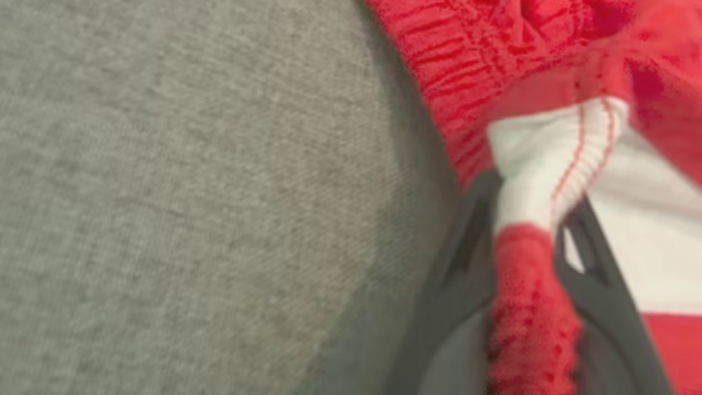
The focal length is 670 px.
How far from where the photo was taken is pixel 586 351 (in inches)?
2.77

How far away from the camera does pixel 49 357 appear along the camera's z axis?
0.298 ft

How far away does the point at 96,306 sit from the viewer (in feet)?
0.311

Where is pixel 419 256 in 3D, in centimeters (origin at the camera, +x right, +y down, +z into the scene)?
(1.2, 1.0, 12.0)

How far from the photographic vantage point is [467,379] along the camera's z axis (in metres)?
0.070

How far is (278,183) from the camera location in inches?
4.45

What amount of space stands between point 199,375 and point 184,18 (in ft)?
0.190

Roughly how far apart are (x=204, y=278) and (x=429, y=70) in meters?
0.057

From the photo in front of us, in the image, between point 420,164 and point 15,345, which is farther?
point 420,164

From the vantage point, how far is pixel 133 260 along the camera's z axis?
9.9 cm

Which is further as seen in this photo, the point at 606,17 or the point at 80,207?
the point at 606,17

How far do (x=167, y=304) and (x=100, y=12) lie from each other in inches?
1.84

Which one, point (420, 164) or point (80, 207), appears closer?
point (80, 207)

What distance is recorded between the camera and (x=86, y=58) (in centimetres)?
10.7

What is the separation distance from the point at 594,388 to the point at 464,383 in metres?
0.014

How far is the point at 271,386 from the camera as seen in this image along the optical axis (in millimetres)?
101

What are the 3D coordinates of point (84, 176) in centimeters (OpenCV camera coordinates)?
(-3.5, -0.3, 10.1)

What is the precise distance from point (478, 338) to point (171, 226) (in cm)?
5.0

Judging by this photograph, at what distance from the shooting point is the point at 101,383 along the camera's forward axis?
9.2 cm

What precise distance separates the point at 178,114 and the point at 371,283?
40 mm

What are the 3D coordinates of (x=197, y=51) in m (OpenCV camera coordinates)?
(-0.024, -0.024, 0.116)
